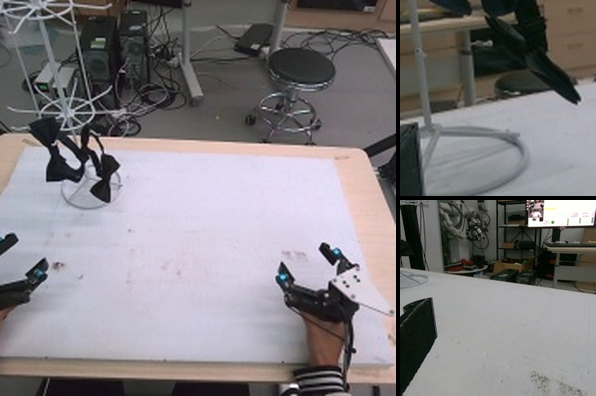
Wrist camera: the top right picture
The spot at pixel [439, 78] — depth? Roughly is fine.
2.09 meters

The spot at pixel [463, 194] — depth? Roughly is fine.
0.27 meters

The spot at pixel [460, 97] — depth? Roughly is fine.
2.62 meters

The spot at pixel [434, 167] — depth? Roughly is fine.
0.32 meters

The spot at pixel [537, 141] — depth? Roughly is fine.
0.36 meters

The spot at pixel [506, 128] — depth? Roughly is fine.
0.40 meters

